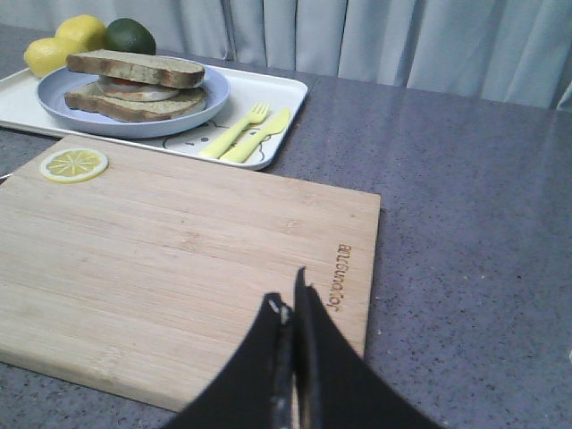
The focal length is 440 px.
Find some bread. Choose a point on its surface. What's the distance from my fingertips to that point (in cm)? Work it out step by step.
Where the fingertips would meet: at (294, 325), depth ~ 11.7 cm
Bread: at (88, 98), depth ~ 51.7 cm
Forward = object depth - fingertip depth = 51.7 - 11.7 = 40.0 cm
Right of the fingertips ~ -23.0 cm
Down from the fingertips ~ -15.5 cm
Straight-line distance = sqrt(forward**2 + right**2 + down**2) = sqrt(40.0**2 + (-23.0)**2 + (-15.5)**2) = 48.7 cm
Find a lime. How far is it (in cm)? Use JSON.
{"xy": [126, 35], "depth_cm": 62.7}
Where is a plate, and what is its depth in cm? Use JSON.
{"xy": [60, 80], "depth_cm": 55.7}
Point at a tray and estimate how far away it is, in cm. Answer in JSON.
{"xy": [22, 113], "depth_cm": 52.9}
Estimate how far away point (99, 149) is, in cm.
44.5
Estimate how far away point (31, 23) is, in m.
0.80
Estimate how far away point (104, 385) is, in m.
0.25
